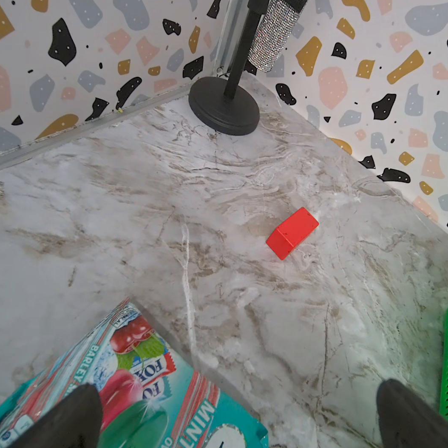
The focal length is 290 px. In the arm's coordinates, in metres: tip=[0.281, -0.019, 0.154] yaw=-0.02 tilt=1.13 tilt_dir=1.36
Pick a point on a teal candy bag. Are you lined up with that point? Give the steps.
Teal candy bag: at (176, 429)
Where the gripper would land, going straight down: (169, 426)
Error right in the image ≈ 0.004 m
Error up in the image ≈ -0.002 m
Image right, in the arm's axes = (cos(yaw), sin(yaw)) = (cos(-0.02), sin(-0.02)) = (1.000, -0.020)
Image up, in the arm's axes = (-sin(yaw), cos(yaw)) = (0.020, 1.000)
Move = error right × image right + error up × image up = 0.004 × (1.000, -0.020) + (-0.002) × (0.020, 1.000) = (0.004, -0.002) m
Goal = tip + move = (0.281, -0.019) + (0.004, -0.002) = (0.285, -0.021) m
Distance to move = √(0.004² + (-0.002)²) = 0.004 m
Lined up (within 0.02 m)? 0.004 < 0.02, so yes
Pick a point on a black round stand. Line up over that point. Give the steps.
Black round stand: at (227, 114)
Where the gripper would land, going straight down: (169, 426)
Error right in the image ≈ 0.034 m
Error up in the image ≈ 0.351 m
Image right, in the arm's axes = (cos(yaw), sin(yaw)) = (cos(-0.02), sin(-0.02)) = (1.000, -0.020)
Image up, in the arm's axes = (-sin(yaw), cos(yaw)) = (0.020, 1.000)
Move = error right × image right + error up × image up = 0.034 × (1.000, -0.020) + 0.351 × (0.020, 1.000) = (0.041, 0.350) m
Goal = tip + move = (0.281, -0.019) + (0.041, 0.350) = (0.322, 0.331) m
Distance to move = √(0.041² + 0.350²) = 0.352 m
Lined up before moving (within 0.02 m)? 0.352 ≥ 0.02, so no
